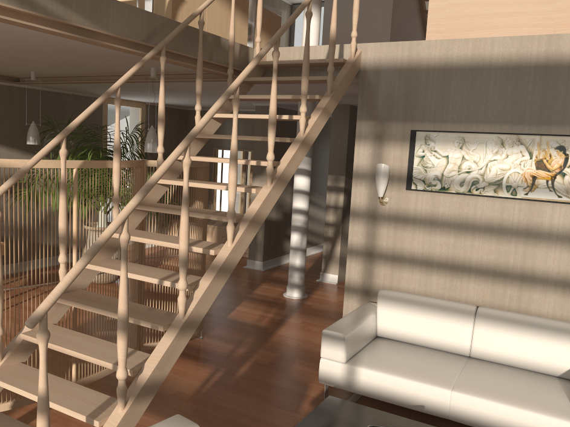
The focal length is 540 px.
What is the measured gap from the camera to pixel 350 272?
474 centimetres

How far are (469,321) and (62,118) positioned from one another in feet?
19.5

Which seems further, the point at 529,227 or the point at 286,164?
the point at 529,227

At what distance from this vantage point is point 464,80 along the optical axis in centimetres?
415

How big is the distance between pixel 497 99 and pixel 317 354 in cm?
257

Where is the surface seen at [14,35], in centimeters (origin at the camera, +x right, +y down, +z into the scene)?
(-192, -126, 381)

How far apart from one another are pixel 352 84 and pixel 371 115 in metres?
0.55

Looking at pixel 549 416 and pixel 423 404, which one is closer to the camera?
pixel 549 416

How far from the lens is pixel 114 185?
3.55 m

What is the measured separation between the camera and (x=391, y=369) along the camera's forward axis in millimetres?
3522

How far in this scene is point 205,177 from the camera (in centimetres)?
468

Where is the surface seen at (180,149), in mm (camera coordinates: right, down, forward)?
(-516, -320, 2659)

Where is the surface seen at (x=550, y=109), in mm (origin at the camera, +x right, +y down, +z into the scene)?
(1911, -748, 3890)

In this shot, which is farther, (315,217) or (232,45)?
(315,217)

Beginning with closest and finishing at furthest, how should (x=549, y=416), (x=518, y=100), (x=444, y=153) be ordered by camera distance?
(x=549, y=416), (x=518, y=100), (x=444, y=153)

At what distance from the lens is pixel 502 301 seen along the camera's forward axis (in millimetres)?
4147

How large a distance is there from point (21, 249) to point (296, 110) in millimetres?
4342

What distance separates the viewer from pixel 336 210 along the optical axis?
7.22 meters

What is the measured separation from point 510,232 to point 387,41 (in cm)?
486

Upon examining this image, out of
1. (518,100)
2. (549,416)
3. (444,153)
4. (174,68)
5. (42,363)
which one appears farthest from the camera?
(174,68)

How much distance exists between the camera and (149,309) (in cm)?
303

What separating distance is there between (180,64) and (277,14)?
3.48 m

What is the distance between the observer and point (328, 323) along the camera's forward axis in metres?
5.61
